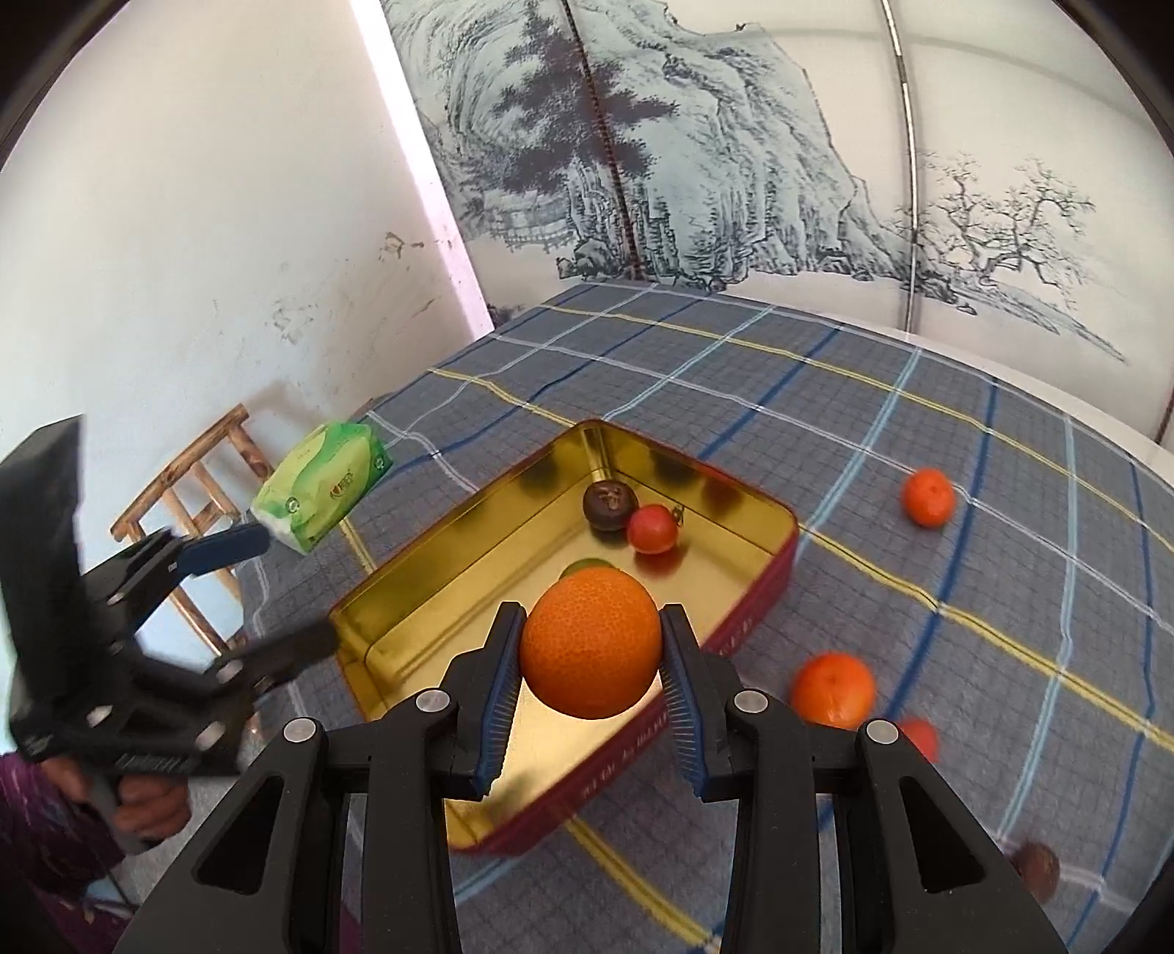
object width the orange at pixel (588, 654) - 3.4 cm
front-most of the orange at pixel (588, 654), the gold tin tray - The orange
